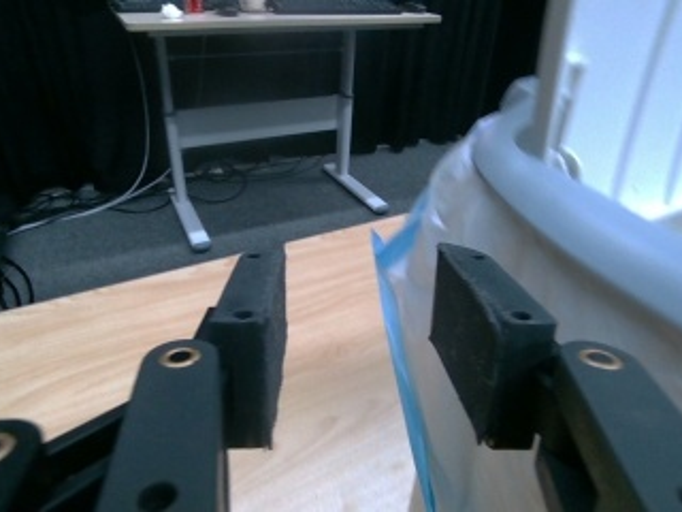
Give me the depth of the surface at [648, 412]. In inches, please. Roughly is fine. 2 in.
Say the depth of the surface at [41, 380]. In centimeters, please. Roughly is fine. 35 cm.
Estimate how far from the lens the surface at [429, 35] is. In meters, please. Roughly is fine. 2.24 m.
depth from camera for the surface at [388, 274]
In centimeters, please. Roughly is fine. 19 cm.
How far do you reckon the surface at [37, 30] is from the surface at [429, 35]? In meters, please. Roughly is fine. 1.66 m.
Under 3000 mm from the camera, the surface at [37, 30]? Yes.
